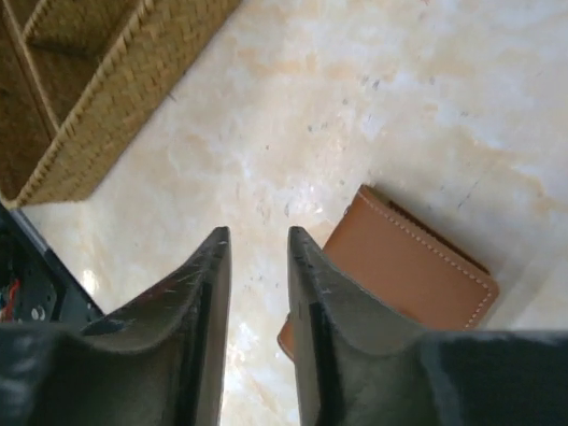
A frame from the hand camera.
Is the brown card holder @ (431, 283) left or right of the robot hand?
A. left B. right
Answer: B
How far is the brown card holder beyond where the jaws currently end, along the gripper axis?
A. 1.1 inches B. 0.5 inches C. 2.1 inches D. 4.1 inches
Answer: B
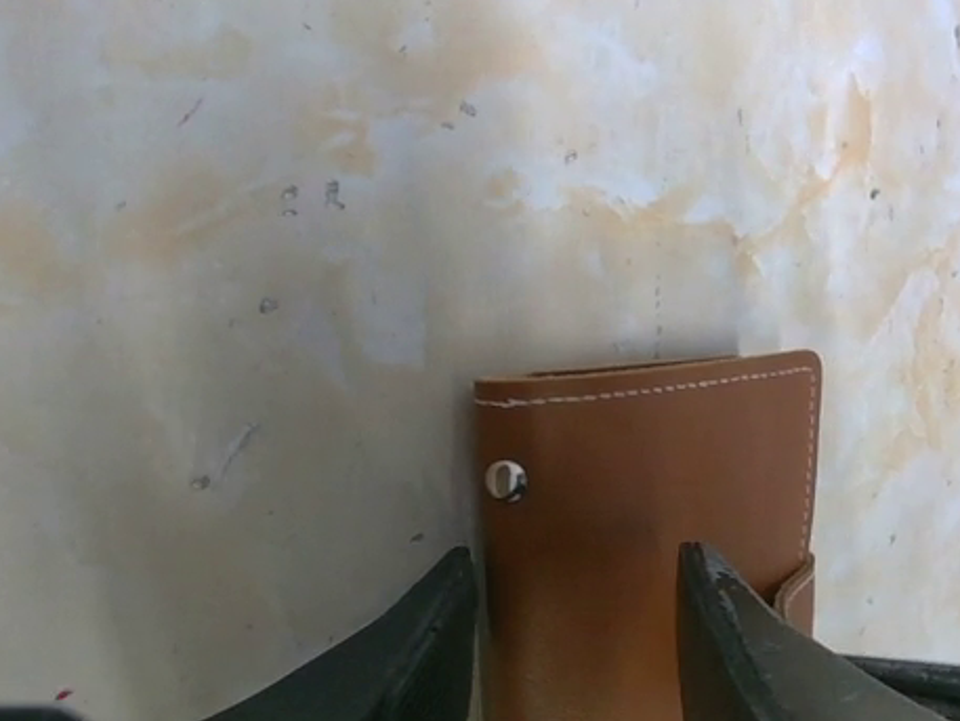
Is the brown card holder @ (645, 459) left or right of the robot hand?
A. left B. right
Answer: B
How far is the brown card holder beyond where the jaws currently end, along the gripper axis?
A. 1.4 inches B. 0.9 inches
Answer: B
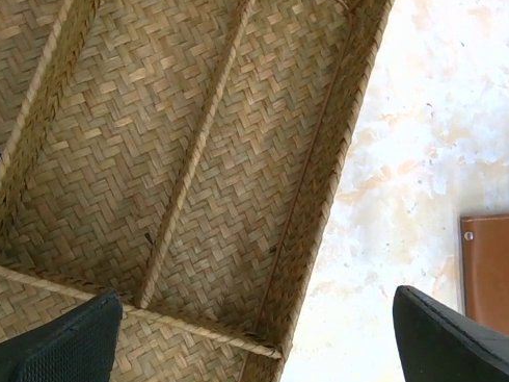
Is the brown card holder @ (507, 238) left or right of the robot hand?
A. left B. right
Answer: B
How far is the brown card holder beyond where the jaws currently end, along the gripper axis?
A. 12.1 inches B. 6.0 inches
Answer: B
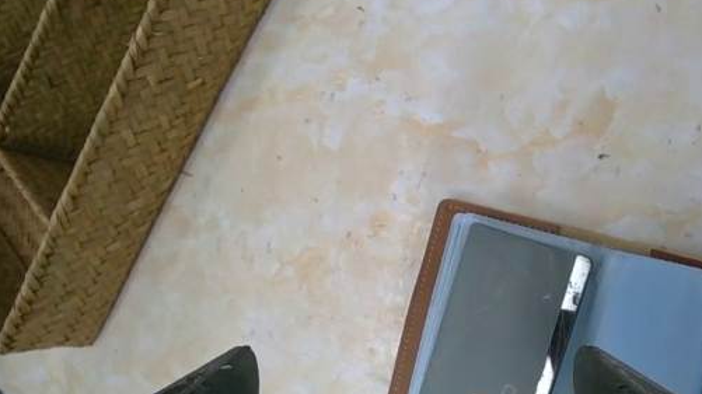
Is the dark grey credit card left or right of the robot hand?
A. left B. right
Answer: B
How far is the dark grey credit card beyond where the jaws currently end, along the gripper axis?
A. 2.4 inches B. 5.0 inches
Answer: A
